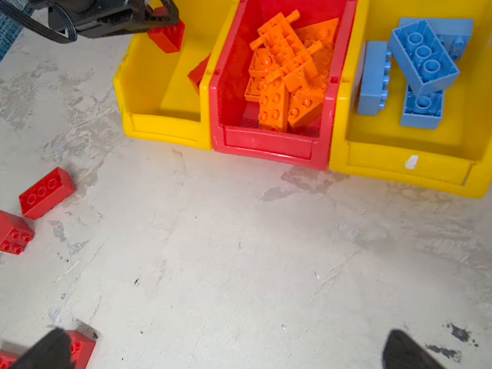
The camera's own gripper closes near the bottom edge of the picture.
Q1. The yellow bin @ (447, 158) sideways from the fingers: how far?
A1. Best guess: 179 mm right.

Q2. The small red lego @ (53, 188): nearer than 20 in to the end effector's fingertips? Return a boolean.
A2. true

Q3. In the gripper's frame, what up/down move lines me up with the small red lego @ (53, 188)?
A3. You'd move 110 mm down.

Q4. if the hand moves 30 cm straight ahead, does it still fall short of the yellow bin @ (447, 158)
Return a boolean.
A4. false

